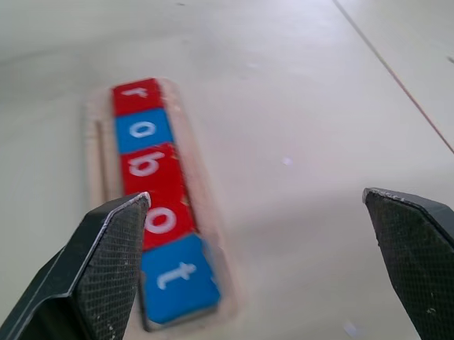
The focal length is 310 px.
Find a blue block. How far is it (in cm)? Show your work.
Pixel: (180, 286)
Edge pixels: (163, 245), (186, 314)
Size in pixels = sqrt((186 - 163)^2 + (314 - 245)^2) = 73 px
Actual size: about 3.1 cm
Depth = focal length * actual size / size in pixels = 310 * 3.1 / 73 = 13.2 cm
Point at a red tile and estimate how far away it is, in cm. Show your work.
Pixel: (140, 96)
Edge pixels: (113, 102), (160, 91)
Size in pixels = sqrt((160 - 113)^2 + (102 - 91)^2) = 48 px
Actual size: about 3.0 cm
Depth = focal length * actual size / size in pixels = 310 * 3.0 / 48 = 19.4 cm
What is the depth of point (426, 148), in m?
0.183
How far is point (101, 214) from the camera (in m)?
0.073
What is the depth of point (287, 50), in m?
0.237
